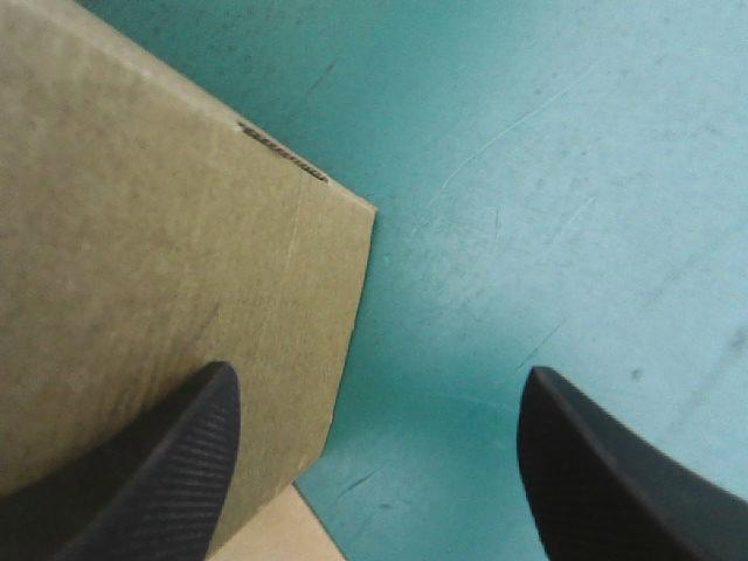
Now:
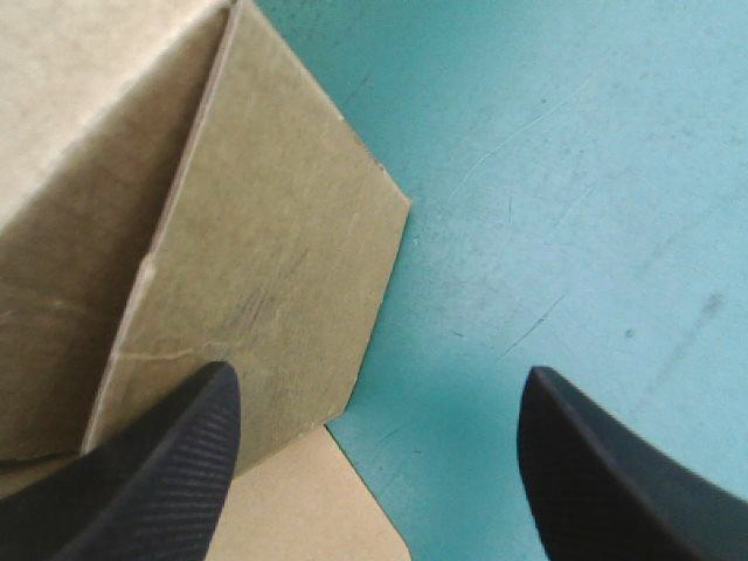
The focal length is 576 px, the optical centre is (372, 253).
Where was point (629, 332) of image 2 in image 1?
[637, 372]
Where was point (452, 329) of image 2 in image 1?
[428, 364]
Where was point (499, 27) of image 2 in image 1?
[487, 2]
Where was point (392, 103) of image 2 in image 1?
[360, 95]
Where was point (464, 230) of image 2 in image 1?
[443, 247]
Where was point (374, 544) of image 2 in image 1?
out of view
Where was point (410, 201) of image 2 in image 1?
[378, 211]
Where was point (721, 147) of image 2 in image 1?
out of view
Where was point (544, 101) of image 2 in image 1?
[539, 91]
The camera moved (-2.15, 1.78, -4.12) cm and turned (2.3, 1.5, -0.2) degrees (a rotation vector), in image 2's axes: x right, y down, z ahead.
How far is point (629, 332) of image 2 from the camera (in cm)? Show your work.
Match in image 1: (637, 372)
Lens distortion: small
With the camera's turn undone = (637, 372) rotated by (-2.3, -1.5, 0.2) degrees = (621, 396)
Parallax in y = 396 − 332 = 64 px
Pixels from centre = 396 − 253 = 143 px
Depth = (focal length × move down − pixels from centre × move ahead) / parallax = (576 × 1.78 − 143 × (-4.12)) / 64 = (1025.28 − (-589.16)) / 64 = 1614.44 / 64 = 25.2 cm
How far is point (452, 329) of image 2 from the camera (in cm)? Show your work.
Match in image 1: (428, 364)
Lens distortion: small
With the camera's turn undone = (428, 364) rotated by (-2.3, -1.5, 0.2) degrees = (413, 388)
Parallax in y = 388 − 329 = 59 px
Pixels from centre = 388 − 253 = 135 px
Depth = (focal length × move down − pixels from centre × move ahead) / parallax = (576 × 1.78 − 135 × (-4.12)) / 59 = (1025.28 − (-556.2)) / 59 = 1581.48 / 59 = 26.8 cm
